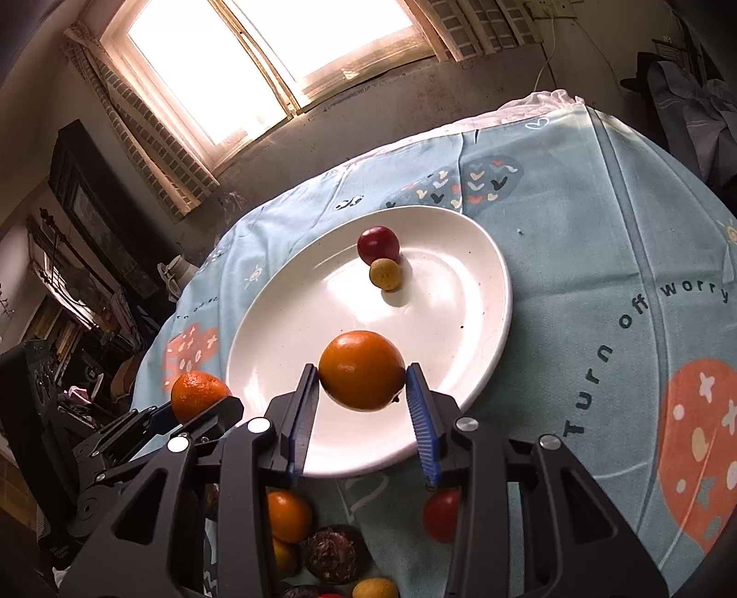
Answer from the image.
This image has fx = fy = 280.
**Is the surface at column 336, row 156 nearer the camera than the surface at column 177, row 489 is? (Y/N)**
N

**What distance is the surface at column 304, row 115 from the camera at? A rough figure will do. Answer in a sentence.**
The surface at column 304, row 115 is at a depth of 86 cm.

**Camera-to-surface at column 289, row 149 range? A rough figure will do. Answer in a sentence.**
From the viewpoint of this photo, the surface at column 289, row 149 is 97 cm away.

